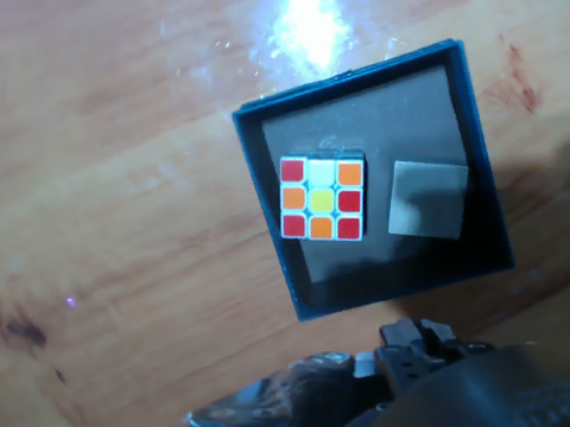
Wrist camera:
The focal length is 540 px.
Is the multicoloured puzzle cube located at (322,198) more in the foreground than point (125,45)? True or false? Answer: true
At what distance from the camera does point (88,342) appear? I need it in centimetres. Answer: 46.9 centimeters
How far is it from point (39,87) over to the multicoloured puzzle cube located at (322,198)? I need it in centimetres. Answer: 23.9 centimeters
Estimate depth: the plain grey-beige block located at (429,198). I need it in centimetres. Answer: 35.2 centimeters
